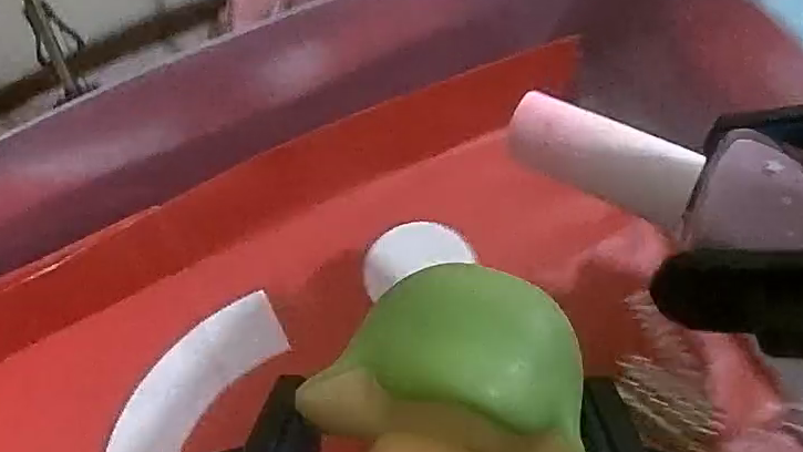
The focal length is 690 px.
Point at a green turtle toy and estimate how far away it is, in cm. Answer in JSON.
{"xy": [461, 371], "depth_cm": 9.2}
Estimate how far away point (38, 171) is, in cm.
14.5
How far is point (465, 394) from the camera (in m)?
0.090
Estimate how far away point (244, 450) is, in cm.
9.2
